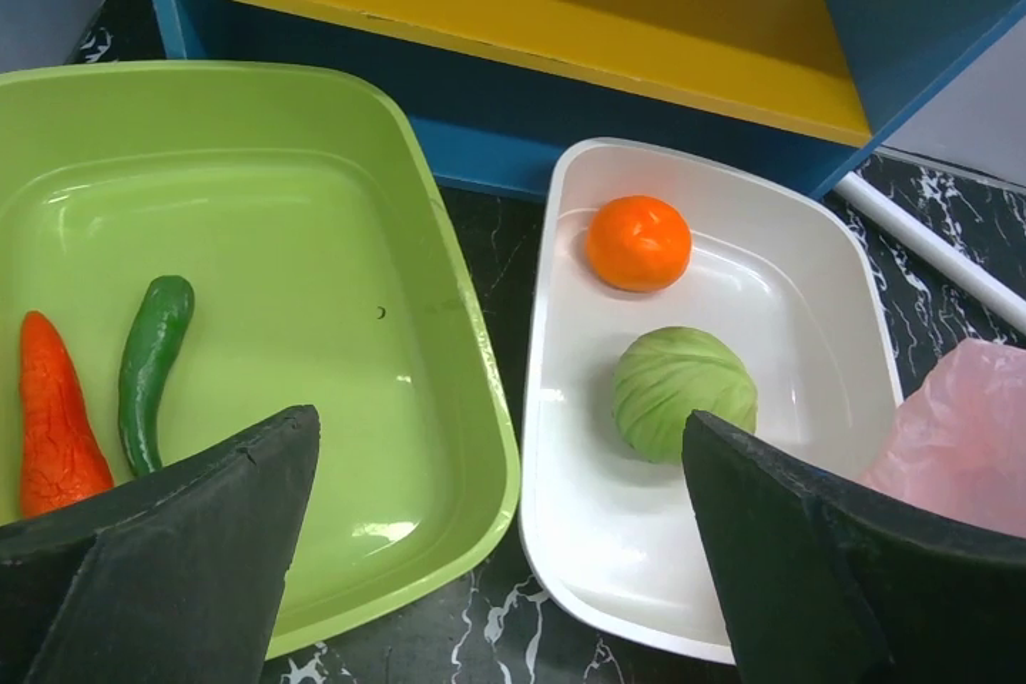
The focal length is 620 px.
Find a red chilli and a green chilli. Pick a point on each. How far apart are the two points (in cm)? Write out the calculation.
Red chilli: pixel (54, 421), depth ~ 33.1 cm
Green chilli: pixel (150, 364), depth ~ 36.0 cm
Offset in the image plane ~ 4.7 cm
Depth offset = 36.0 - 33.1 = 2.9 cm
Total distance = sqrt(offset in the image plane**2 + depth offset**2) = sqrt(4.7**2 + 2.9**2) = 5.5 cm
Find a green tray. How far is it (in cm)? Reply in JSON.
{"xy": [385, 171], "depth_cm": 44.8}
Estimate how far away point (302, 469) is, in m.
0.139
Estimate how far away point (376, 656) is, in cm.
35.3
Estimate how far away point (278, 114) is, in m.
0.439
